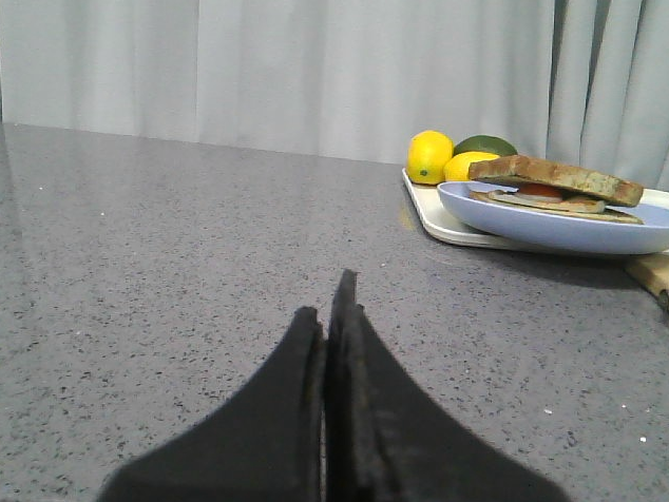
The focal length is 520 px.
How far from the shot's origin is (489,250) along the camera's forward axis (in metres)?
0.471

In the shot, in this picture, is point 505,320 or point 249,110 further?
point 249,110

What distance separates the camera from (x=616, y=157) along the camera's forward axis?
78.3cm

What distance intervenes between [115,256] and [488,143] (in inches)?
18.04

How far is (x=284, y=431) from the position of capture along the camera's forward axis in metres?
0.069

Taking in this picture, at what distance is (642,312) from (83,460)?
368 millimetres

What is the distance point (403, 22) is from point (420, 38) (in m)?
0.032

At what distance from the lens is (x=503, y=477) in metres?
0.062

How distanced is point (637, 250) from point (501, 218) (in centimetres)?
10.3

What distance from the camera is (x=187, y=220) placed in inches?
18.49

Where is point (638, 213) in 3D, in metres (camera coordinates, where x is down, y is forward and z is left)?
(-0.037, 0.516, -0.302)

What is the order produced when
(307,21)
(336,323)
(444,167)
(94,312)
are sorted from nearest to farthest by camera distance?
(336,323)
(94,312)
(444,167)
(307,21)

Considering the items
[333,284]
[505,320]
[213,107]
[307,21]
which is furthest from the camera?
[213,107]

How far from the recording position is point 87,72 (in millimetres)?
740

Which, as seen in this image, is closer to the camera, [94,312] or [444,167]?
[94,312]

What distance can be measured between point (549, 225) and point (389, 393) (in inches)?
13.85

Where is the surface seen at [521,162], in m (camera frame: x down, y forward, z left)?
(-0.076, 0.444, -0.161)

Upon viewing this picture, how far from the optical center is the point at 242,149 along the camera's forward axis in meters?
0.776

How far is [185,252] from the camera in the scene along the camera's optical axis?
40.5 centimetres

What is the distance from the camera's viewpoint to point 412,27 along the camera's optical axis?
0.712 meters

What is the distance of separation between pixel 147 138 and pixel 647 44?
73.5 centimetres

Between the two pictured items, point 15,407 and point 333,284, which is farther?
point 333,284

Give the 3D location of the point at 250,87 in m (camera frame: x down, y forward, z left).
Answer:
(-0.238, 0.743, 0.122)
